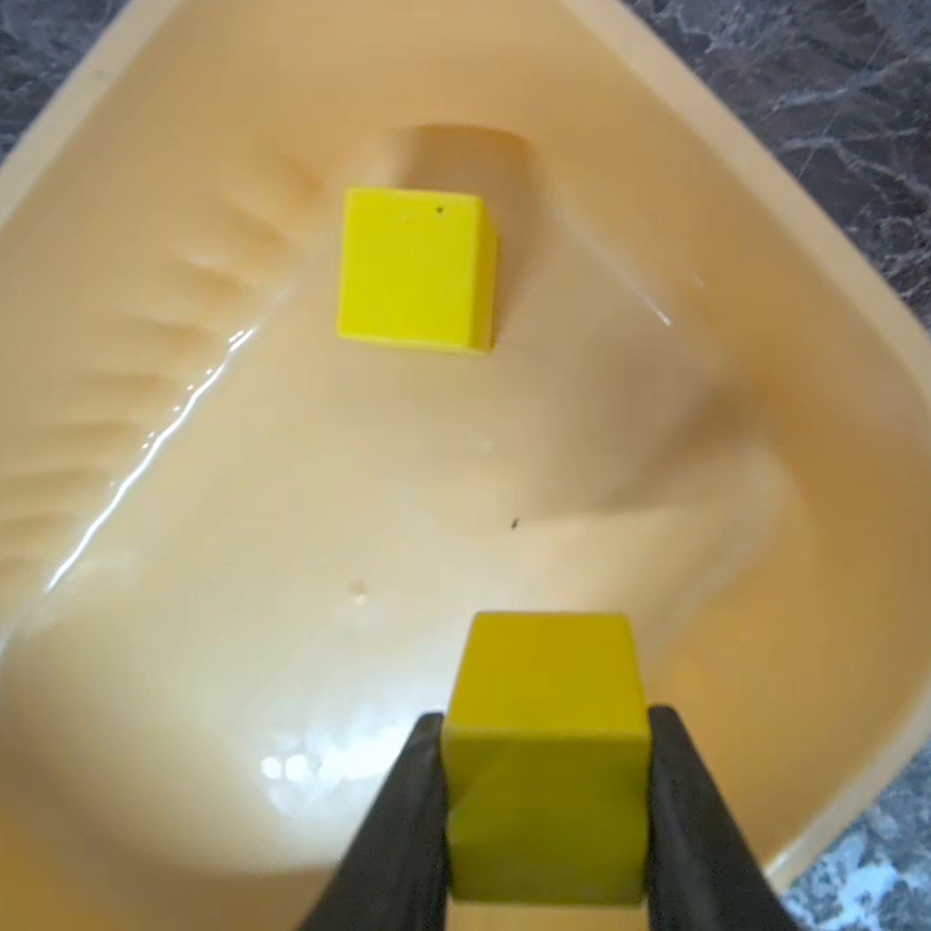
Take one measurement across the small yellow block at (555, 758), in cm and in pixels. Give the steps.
Physical size ≈ 2.9 cm
Opposite edges: (442, 756), (649, 760)
Size in the image = √((649 - 442)² + (760 - 756)²) = 207 px
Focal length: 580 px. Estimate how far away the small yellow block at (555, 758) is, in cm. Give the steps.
Depth = focal length × physical size / size in the image = 580 × 2.9 / 207 = 8.1 cm
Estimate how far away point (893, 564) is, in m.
0.100
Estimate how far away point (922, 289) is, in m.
0.150
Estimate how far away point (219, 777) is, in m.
0.162
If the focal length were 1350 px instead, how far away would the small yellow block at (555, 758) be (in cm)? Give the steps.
Depth = focal length × physical size / size in the image = 1350 × 2.9 / 207 = 18.9 cm
